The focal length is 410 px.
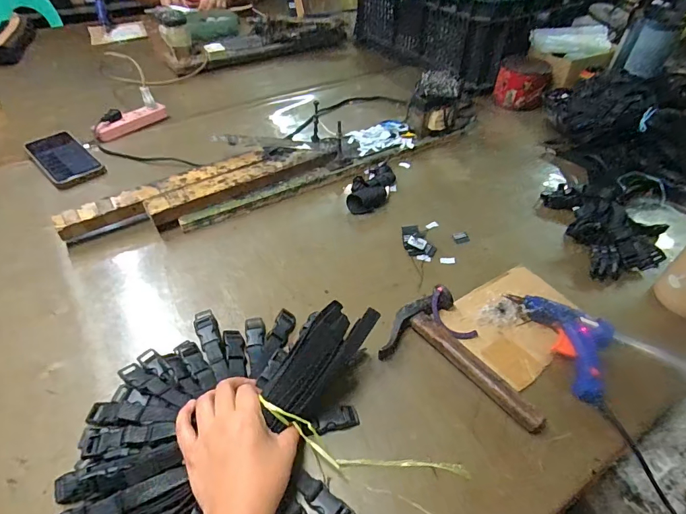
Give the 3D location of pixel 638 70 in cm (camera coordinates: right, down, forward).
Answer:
(60.2, -37.9, 82.4)

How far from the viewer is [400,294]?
547 millimetres

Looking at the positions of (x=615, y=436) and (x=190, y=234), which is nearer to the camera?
(x=615, y=436)

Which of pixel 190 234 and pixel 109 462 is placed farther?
pixel 190 234

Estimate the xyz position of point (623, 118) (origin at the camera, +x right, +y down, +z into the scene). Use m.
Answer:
(0.537, -0.265, 0.778)

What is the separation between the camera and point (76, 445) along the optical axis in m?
0.392

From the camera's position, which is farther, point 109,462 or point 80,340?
point 80,340

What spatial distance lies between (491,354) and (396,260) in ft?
0.607

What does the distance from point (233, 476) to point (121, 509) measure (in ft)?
0.337

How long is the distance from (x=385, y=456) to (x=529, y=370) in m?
0.197

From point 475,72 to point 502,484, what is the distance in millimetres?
872

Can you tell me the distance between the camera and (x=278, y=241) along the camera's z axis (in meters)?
0.602

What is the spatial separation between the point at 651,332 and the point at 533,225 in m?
0.210

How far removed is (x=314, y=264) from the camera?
582mm

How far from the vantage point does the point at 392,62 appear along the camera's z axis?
114.6 centimetres

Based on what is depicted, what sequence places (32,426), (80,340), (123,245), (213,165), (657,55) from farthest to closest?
(657,55) > (213,165) > (123,245) > (80,340) > (32,426)

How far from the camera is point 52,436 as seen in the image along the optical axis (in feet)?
1.313

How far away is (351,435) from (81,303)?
1.226 ft

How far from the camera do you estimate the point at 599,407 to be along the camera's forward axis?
1.412 ft

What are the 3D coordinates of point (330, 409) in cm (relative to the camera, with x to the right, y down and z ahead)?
(-1.3, 15.7, 41.7)

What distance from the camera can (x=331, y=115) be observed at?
906 millimetres

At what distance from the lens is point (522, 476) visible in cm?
38.3

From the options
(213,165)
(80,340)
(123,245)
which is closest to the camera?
(80,340)
